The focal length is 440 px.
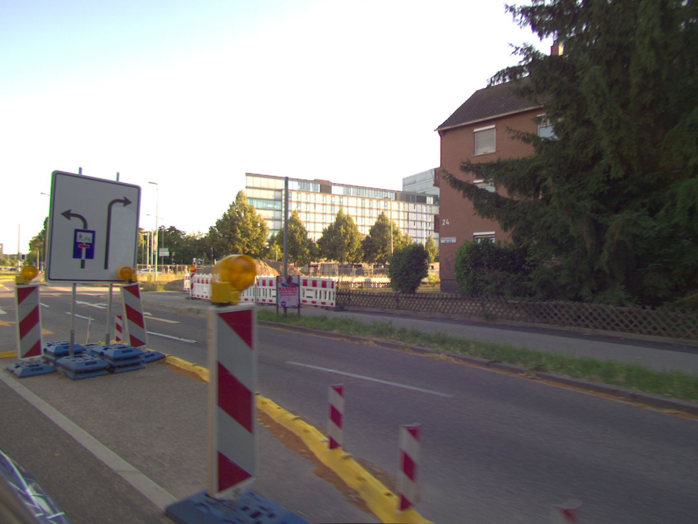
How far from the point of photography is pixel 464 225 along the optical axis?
2376 centimetres

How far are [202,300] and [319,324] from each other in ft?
31.1

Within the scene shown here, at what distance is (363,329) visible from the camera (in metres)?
10.2

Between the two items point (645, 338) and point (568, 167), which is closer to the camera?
point (645, 338)

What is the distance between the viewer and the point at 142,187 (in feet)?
24.1

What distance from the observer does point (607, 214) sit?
11405 mm

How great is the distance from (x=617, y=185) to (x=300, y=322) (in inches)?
363

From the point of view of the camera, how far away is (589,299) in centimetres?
998

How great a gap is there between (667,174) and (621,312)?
160 inches

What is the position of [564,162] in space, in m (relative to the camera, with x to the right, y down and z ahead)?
(6.47, -2.90, 12.84)

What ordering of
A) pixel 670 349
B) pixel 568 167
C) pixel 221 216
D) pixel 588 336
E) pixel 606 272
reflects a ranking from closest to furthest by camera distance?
pixel 670 349
pixel 588 336
pixel 606 272
pixel 568 167
pixel 221 216

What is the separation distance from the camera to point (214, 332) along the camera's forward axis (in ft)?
35.8

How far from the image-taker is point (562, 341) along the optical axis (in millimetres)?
8657

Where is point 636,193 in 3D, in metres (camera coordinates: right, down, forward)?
(7.40, -1.72, 10.95)

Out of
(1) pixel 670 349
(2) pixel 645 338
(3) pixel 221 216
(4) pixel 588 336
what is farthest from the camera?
(3) pixel 221 216

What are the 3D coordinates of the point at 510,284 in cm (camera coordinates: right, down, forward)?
(469, 64, 1247)

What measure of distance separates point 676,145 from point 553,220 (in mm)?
3181

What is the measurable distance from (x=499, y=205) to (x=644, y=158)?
4248 mm

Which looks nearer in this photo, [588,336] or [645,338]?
[645,338]

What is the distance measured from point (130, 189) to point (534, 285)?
9.34 metres

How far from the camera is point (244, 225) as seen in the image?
73.8m

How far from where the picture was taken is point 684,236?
10.3 meters

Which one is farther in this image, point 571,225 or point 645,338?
point 571,225
